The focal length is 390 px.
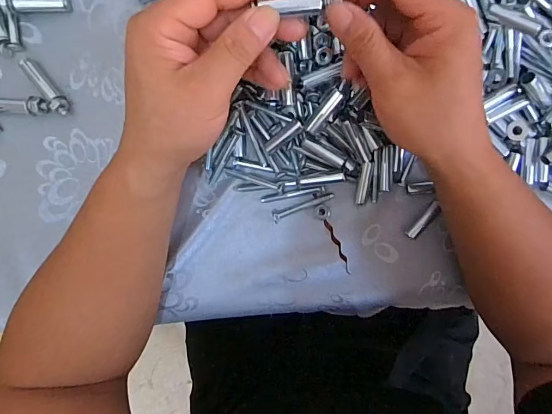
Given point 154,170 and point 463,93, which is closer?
point 463,93

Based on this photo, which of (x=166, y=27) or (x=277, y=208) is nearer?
(x=166, y=27)

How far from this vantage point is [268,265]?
351 mm

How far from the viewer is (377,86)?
0.23 m

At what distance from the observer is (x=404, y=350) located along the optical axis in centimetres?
48.5

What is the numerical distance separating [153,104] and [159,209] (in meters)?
0.08

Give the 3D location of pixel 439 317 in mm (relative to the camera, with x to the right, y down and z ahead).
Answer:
(215, 146, 499)

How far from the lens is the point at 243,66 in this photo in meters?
0.23

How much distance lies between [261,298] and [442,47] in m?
0.25

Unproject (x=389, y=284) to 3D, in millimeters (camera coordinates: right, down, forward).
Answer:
(104, 70, 348)

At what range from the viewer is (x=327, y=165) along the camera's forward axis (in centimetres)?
33.0

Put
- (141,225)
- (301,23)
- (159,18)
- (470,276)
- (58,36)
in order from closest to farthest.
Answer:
1. (159,18)
2. (301,23)
3. (141,225)
4. (470,276)
5. (58,36)

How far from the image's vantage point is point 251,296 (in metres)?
0.35

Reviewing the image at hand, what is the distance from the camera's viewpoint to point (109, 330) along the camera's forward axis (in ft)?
0.98

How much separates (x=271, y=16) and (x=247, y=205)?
16.2cm

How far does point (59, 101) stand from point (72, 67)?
3.3 centimetres

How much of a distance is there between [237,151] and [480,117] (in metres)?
0.19

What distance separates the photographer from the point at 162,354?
1.18 m

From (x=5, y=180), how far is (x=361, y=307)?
0.34 meters

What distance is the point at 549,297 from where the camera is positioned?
26.8 centimetres

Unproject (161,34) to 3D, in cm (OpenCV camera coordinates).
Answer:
(-6.3, -9.5, 22.0)

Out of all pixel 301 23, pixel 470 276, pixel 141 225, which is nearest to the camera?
pixel 301 23

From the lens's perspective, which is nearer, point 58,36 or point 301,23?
point 301,23
